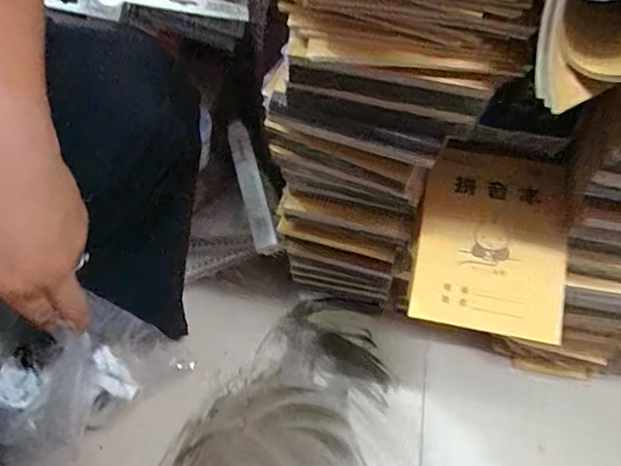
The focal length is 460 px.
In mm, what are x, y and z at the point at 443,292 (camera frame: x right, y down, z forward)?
(119, 53, 410)

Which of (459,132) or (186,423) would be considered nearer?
(459,132)

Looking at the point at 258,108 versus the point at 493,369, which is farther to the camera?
the point at 493,369

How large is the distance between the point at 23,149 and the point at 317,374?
0.449 m

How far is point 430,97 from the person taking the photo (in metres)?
0.302

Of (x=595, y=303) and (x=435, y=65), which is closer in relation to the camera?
(x=435, y=65)

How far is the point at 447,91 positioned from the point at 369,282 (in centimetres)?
32.9

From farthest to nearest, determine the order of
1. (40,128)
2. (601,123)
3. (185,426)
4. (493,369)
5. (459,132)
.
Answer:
(493,369), (185,426), (601,123), (459,132), (40,128)

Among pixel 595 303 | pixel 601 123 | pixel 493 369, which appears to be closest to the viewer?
pixel 601 123

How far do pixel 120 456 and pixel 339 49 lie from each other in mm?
511

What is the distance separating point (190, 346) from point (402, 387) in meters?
0.282

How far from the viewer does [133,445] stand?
544mm

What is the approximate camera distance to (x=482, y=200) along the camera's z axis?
0.438 metres

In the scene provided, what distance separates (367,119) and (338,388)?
38.9cm

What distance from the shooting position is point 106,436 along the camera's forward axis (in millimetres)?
544

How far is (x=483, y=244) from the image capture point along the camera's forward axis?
420mm

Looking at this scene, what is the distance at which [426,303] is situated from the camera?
40.9cm

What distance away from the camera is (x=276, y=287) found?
654mm

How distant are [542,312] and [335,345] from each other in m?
0.295

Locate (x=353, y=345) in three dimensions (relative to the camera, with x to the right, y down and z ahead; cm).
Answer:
(5.9, 15.5, 63.0)

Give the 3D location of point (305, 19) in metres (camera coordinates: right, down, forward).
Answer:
(-0.003, -0.134, 0.289)

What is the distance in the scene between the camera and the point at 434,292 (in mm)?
411

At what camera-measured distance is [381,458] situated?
55.7cm
